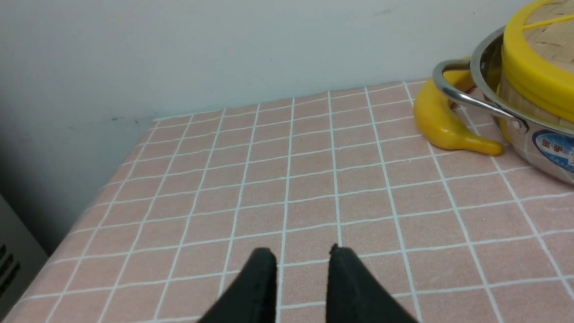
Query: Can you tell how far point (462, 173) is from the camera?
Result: ~390mm
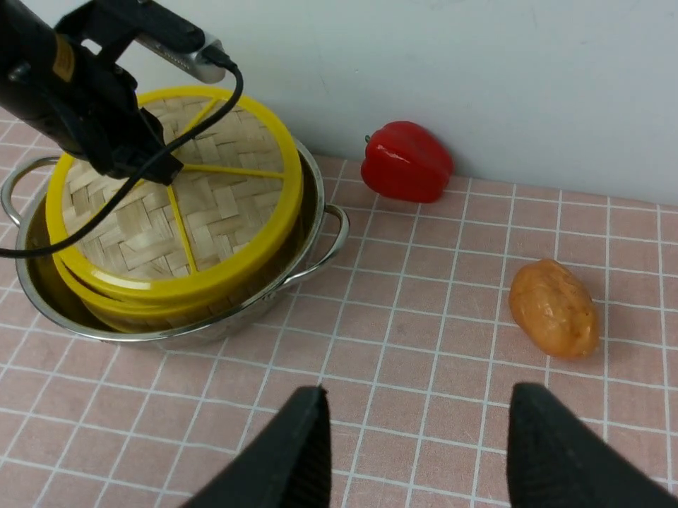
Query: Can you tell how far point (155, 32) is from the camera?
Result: ~460mm
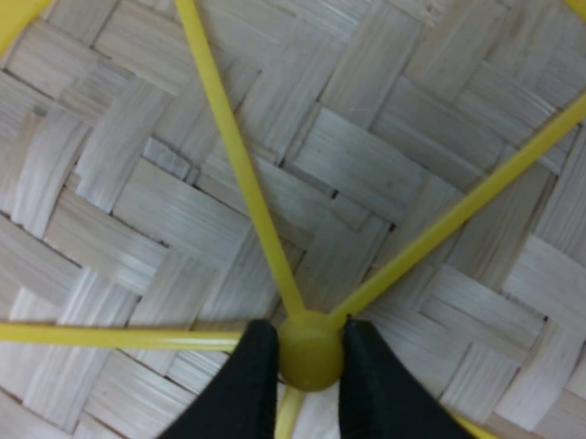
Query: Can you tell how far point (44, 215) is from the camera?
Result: ~133mm
